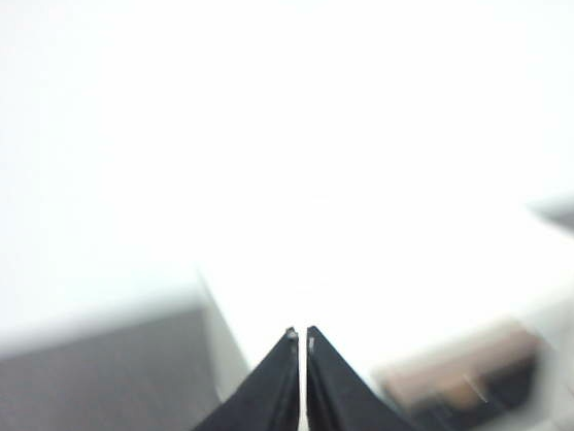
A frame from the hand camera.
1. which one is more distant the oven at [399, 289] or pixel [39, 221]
pixel [39, 221]
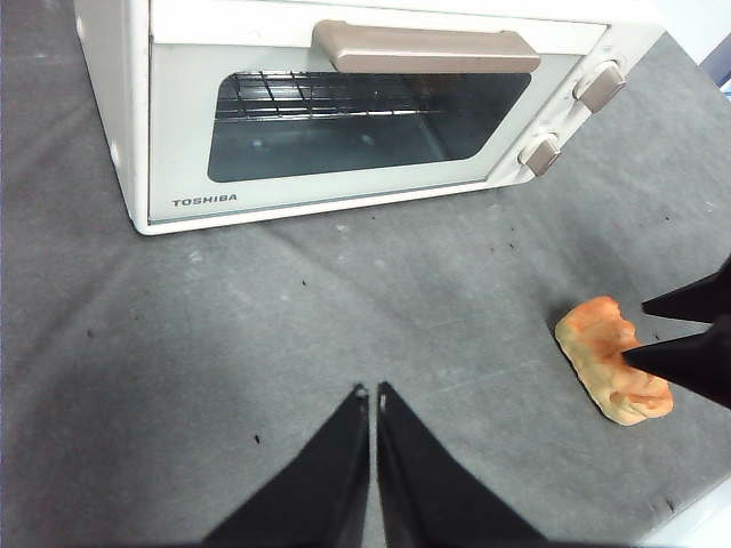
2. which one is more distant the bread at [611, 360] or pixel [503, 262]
pixel [503, 262]
